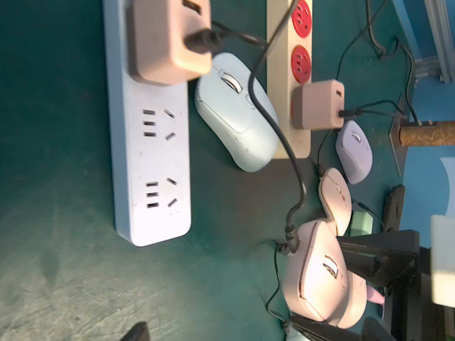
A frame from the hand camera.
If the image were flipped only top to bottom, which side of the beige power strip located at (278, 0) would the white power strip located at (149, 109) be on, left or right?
Left
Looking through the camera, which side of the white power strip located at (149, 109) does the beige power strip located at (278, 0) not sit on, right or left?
Left
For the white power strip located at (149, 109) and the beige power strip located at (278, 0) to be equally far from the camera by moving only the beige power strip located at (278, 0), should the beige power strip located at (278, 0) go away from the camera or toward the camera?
Toward the camera
